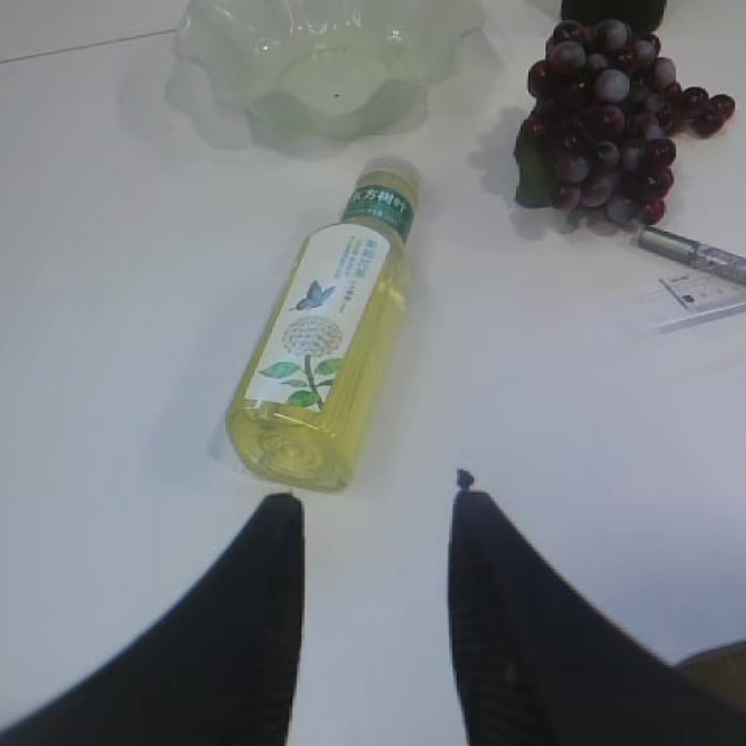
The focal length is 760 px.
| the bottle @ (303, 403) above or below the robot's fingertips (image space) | Above |
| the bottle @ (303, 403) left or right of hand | Left |
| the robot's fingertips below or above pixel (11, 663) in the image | Above |
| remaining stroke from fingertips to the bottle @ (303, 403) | 8.3 in |
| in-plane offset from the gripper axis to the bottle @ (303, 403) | Left 1.2 in and down 2.9 in |
